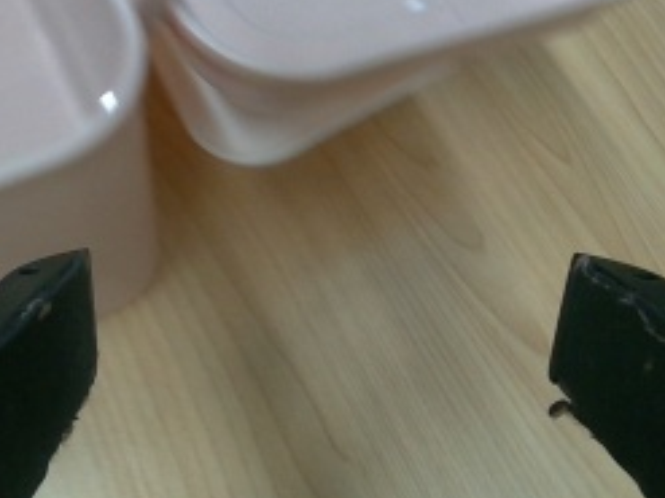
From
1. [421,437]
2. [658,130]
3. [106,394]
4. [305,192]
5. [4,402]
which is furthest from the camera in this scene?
[658,130]

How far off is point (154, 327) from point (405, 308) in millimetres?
100

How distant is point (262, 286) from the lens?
9.11 inches

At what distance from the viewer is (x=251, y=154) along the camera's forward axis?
0.550 feet

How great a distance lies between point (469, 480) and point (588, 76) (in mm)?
206

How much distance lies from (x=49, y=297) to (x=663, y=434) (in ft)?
0.267

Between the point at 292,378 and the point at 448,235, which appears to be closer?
the point at 292,378

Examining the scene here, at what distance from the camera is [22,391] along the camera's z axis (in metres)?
0.068

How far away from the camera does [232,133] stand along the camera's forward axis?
0.161 metres

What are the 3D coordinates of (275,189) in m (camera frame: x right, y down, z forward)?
(-0.025, -0.025, 0.247)

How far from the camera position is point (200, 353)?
217 mm

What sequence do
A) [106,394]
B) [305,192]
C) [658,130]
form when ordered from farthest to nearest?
[658,130] → [305,192] → [106,394]

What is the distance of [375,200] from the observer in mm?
256

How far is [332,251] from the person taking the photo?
0.798ft

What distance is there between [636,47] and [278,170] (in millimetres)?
206

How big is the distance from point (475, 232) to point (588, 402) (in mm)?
174

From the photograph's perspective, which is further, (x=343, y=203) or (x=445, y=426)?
(x=343, y=203)

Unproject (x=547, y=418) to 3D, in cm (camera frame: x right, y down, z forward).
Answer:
(8.4, 6.7, 23.9)

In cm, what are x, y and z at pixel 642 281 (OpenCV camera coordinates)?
(4.3, 0.5, 8.7)

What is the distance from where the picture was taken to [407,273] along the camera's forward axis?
24.7 cm

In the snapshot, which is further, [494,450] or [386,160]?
[386,160]

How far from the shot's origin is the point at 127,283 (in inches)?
7.89

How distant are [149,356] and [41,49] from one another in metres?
0.146
